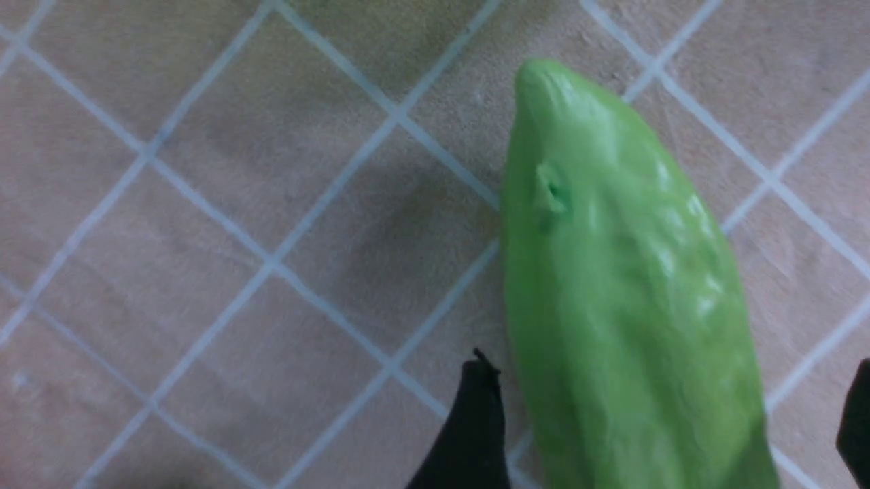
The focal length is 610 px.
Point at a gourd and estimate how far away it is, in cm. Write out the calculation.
Location: (611, 305)
Opposite edges: (506, 304), (734, 258)
Size in pixels = √((734 − 506)² + (304 − 258)²) = 233 px
Actual size ≈ 4.3 cm
Distance from the camera = focal length × actual size ÷ size in pixels = 610 × 4.3 ÷ 233 = 11.3 cm
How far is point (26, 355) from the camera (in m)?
0.16
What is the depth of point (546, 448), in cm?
11.7
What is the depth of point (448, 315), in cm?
15.5
